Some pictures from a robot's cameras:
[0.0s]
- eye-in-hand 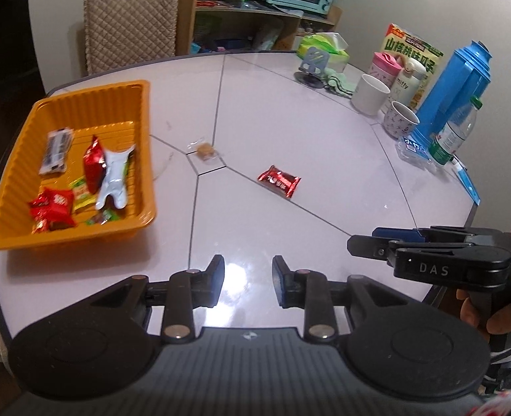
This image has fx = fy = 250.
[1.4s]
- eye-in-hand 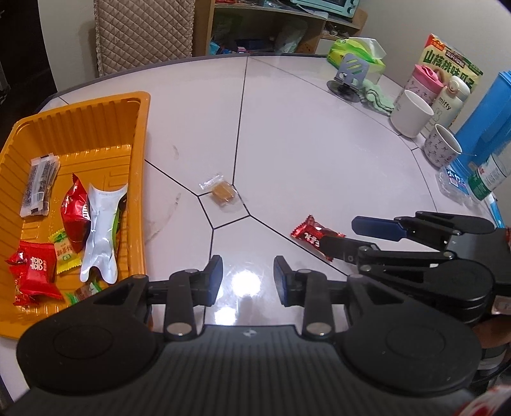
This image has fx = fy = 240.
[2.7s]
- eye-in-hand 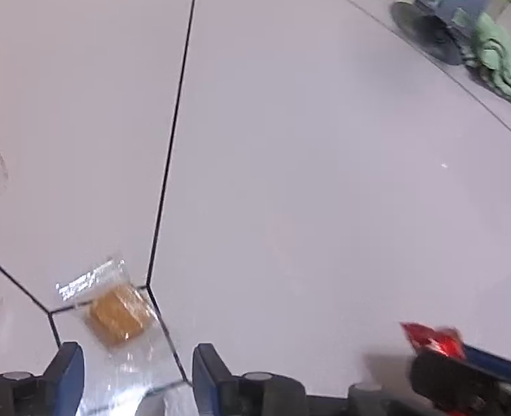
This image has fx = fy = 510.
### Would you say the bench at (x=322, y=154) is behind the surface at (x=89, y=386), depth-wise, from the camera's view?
yes

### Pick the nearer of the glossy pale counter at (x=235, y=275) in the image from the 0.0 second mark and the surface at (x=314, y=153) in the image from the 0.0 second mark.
the glossy pale counter at (x=235, y=275) in the image from the 0.0 second mark

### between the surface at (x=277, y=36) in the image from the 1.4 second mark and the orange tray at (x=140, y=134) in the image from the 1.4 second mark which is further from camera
the surface at (x=277, y=36) in the image from the 1.4 second mark

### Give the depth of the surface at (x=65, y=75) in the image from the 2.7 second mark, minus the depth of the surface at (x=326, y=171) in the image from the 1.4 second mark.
-65 mm

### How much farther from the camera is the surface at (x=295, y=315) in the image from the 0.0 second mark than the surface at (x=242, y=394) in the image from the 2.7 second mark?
157 mm

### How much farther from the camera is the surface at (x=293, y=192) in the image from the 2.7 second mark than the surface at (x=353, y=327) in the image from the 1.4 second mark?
223 mm

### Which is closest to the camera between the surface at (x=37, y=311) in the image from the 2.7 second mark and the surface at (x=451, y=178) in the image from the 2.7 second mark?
the surface at (x=37, y=311) in the image from the 2.7 second mark

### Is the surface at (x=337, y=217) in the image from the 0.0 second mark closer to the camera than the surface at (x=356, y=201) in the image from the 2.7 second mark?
no

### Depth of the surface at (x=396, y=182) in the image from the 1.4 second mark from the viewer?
352 mm

